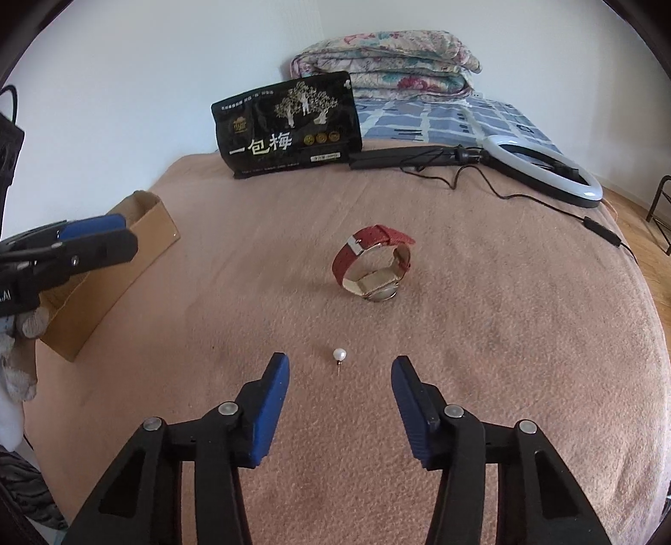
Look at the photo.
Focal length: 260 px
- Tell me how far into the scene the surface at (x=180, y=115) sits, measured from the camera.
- approximately 0.553 m
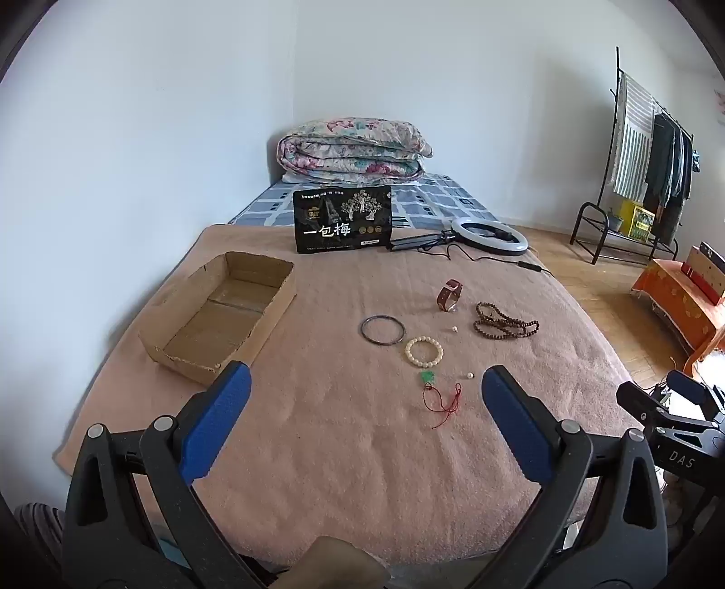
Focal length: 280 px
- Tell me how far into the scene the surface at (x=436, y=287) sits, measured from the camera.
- approximately 0.558 m
